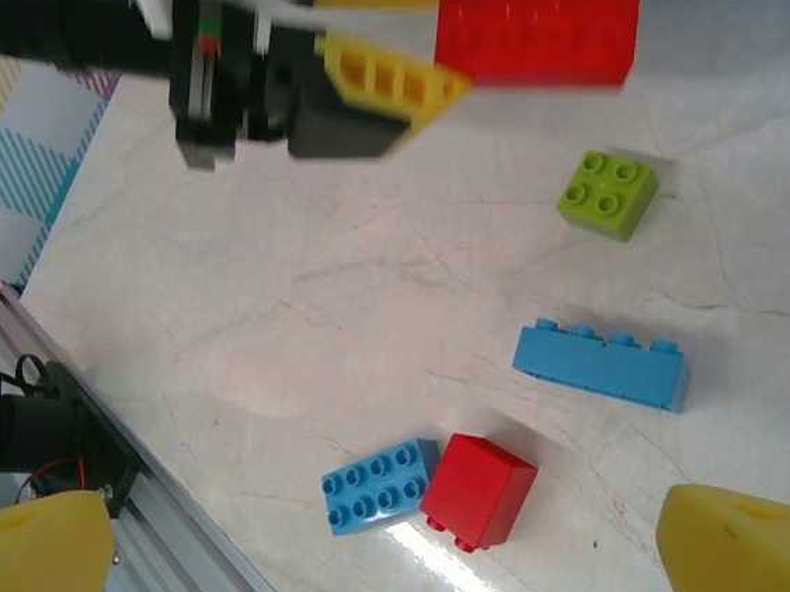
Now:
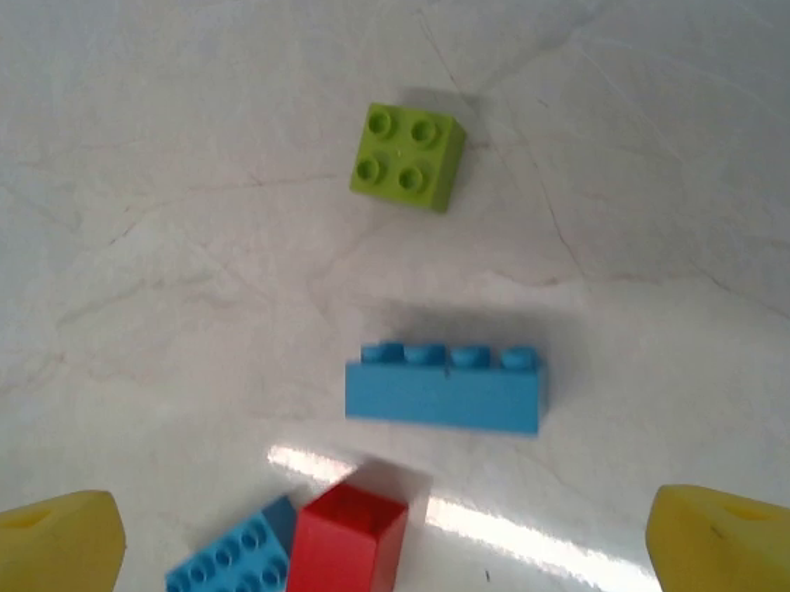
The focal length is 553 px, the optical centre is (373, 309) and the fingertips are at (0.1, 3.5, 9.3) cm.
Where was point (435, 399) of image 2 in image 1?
[590, 363]
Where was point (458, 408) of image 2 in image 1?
[607, 373]
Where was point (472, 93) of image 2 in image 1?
[670, 157]
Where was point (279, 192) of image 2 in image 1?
[496, 209]
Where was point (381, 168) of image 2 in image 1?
[585, 193]
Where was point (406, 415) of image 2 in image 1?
[562, 373]
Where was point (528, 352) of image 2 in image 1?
[676, 345]
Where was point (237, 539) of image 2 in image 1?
[391, 456]
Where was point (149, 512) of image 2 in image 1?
[318, 435]
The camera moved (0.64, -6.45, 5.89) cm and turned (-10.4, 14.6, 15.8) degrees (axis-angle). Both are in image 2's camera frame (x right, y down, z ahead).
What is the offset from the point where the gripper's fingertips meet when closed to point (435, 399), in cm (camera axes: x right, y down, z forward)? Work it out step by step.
In image 1: (590, 363)
Lens distortion: small
Corrected for the turn = (590, 363) rotated by (10.4, -14.6, -15.8) degrees = (434, 224)
Disparity in y = 224 - 399 = -175 px
Pixels from centre = 224 - 309 = -85 px
Depth = (focal length * move down - pixels from centre * move ahead) / disparity = (553 * (-6.45) - (-85) * 5.89) / (-175) = (-3566.85 - (-500.65)) / (-175) = -3066.2 / (-175) = 17.5 cm
Right of the camera = (x - centre x) * depth / focal length = (435 - 373) * 17.5 / 553 = 2.0 cm
Down from the camera = (y - centre y) * depth / focal length = (399 - 309) * 17.5 / 553 = 2.8 cm
Offset = (right, down, depth) - fingertips = (2.0, 2.8, 17.5) - (0.1, 3.5, 9.3) = (1.9, -0.7, 8.2) cm
Between the fingers? no
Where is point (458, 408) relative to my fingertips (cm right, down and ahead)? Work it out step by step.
In image 1: (607, 373)
Lens distortion: small
Corrected for the turn = (607, 373) rotated by (10.4, -14.6, -15.8) degrees = (450, 229)
Disparity in y = 229 - 408 = -179 px
Pixels from centre = 229 - 309 = -80 px
Depth = (focal length * move down - pixels from centre * move ahead) / disparity = (553 * (-6.45) - (-80) * 5.89) / (-179) = (-3566.85 - (-471.2)) / (-179) = -3095.65 / (-179) = 17.3 cm
Right of the camera = (x - centre x) * depth / focal length = (458 - 373) * 17.3 / 553 = 2.7 cm
Down from the camera = (y - centre y) * depth / focal length = (408 - 309) * 17.3 / 553 = 3.1 cm
Offset = (right, down, depth) - fingertips = (2.7, 3.1, 17.3) - (0.1, 3.5, 9.3) = (2.6, -0.4, 8.0) cm
Between the fingers? no
